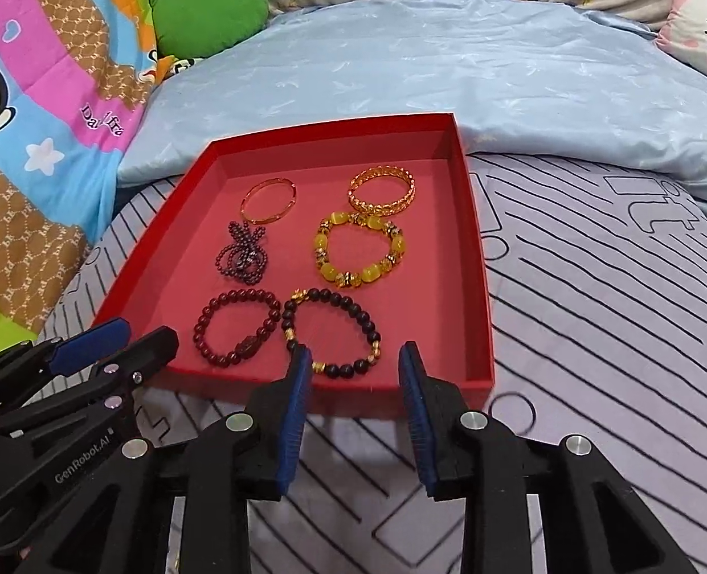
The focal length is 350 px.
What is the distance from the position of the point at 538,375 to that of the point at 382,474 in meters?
0.097

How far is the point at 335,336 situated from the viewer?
0.684ft

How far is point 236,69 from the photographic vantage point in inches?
20.88

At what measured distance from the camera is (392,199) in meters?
0.276

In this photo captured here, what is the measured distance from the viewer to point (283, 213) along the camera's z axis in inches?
11.39

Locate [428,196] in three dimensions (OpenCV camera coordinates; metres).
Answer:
(0.060, -0.072, 0.271)

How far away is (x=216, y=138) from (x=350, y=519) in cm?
36.4

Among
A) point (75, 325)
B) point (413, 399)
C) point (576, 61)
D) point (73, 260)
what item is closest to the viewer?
point (413, 399)

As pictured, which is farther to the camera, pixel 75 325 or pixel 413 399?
pixel 75 325

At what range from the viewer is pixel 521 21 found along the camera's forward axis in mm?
532

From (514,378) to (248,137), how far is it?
0.300m

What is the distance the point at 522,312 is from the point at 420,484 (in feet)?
0.377

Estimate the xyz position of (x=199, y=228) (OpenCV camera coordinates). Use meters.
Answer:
(-0.143, -0.053, 0.302)

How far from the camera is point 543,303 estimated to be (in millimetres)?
194

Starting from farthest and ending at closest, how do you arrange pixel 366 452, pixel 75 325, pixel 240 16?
pixel 240 16 → pixel 75 325 → pixel 366 452

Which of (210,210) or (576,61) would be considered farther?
(576,61)

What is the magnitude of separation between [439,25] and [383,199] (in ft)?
1.737

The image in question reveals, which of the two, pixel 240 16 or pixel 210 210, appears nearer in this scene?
pixel 210 210

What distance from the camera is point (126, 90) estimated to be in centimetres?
45.6

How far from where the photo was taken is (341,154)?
310 mm

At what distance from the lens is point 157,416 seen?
0.632 ft

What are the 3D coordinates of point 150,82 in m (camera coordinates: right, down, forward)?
(-0.385, -0.379, 0.498)

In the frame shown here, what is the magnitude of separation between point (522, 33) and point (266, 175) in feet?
1.825
